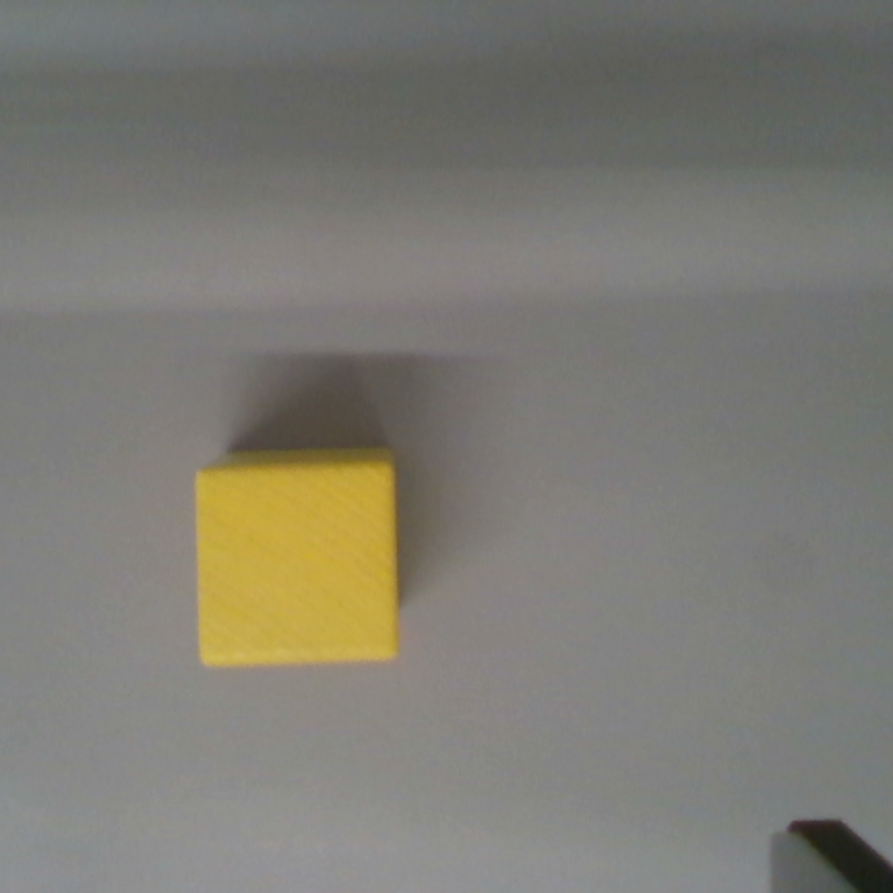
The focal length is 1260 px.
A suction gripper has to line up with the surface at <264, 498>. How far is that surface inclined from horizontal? 5°.
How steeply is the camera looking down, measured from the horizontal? 84°.
